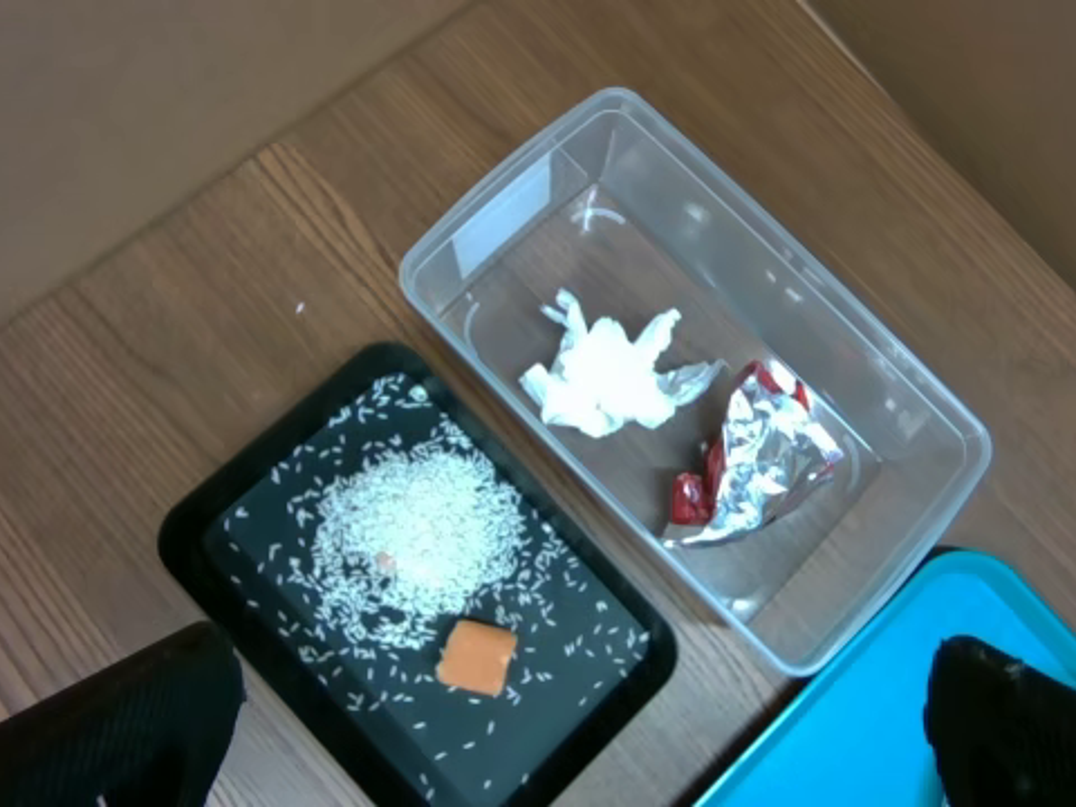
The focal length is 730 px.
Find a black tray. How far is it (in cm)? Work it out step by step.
Location: (521, 738)
Edge pixels: (297, 714), (541, 490)
Apparent span = √((541 − 297)² + (714 − 490)²) = 331 px
Physical span ≈ 19.8 cm
Distance = focal length × physical span / apparent span = 730 × 19.8 / 331 = 43.7 cm
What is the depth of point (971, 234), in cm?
55.5
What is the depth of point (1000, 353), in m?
0.54
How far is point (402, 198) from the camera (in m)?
0.51
